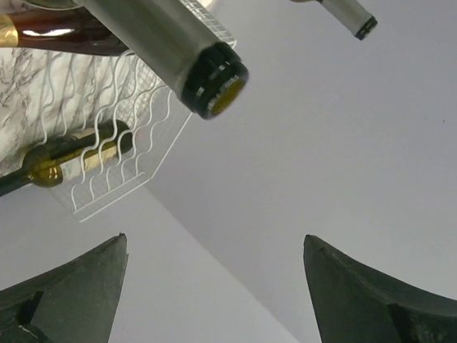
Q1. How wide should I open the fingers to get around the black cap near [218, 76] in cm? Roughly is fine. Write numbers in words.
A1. two centimetres

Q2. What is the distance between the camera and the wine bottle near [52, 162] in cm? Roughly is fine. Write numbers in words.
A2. fifty-five centimetres

